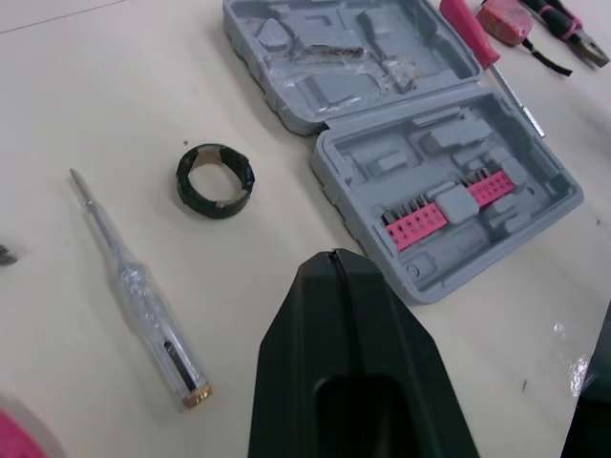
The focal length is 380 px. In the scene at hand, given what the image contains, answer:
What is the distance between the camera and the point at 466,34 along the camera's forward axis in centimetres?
36.3

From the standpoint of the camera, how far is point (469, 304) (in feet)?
0.75

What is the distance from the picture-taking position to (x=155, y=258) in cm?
19.2

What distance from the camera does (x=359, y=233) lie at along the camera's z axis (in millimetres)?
220

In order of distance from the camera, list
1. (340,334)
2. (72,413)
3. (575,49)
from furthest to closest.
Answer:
(575,49)
(72,413)
(340,334)

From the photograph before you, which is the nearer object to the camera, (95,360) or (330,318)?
(330,318)

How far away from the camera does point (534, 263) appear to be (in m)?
0.26

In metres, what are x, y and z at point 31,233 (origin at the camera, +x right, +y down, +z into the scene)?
(-0.131, 0.002, 0.180)

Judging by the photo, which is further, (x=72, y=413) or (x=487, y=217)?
(x=487, y=217)

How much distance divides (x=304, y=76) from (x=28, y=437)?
0.26 meters

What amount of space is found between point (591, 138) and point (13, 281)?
0.48m

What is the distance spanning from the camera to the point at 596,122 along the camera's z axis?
0.39 m

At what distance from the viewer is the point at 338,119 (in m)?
0.25

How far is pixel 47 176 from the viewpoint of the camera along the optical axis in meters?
0.19

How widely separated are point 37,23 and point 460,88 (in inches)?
12.09

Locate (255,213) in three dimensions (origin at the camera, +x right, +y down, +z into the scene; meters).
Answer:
(-0.027, -0.009, 0.218)

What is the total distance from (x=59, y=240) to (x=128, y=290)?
0.141 ft

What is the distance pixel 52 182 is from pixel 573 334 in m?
0.32

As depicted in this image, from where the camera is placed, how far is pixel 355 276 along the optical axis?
0.07 m

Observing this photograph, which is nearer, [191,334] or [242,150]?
[191,334]

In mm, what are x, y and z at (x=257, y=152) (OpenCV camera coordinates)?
(-29, -49, 238)

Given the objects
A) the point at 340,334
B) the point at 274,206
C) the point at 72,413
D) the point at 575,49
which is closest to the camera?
the point at 340,334

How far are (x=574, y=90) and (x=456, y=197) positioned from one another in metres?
0.28
